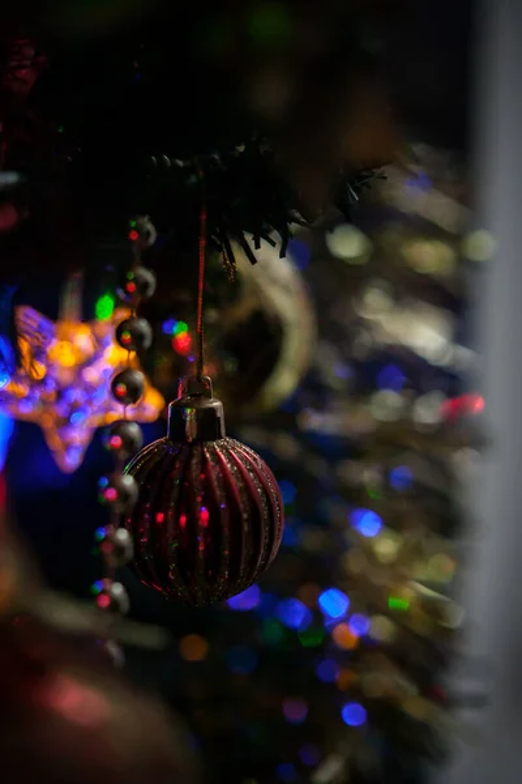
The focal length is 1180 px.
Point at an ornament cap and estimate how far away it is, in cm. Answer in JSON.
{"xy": [196, 413], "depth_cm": 41.7}
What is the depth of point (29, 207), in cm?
43.3
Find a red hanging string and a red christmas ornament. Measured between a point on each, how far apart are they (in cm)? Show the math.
Red hanging string: at (201, 293), depth ≈ 42.0 cm
Red christmas ornament: at (201, 506), depth ≈ 40.2 cm
Gap in the image plane ≈ 7.4 cm
Depth gap = 42.0 − 40.2 = 1.8 cm
Straight-line distance = √(gap in the image plane² + depth gap²) = √(7.4² + 1.8²) = 7.6 cm
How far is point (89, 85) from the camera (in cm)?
36.0
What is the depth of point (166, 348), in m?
0.52
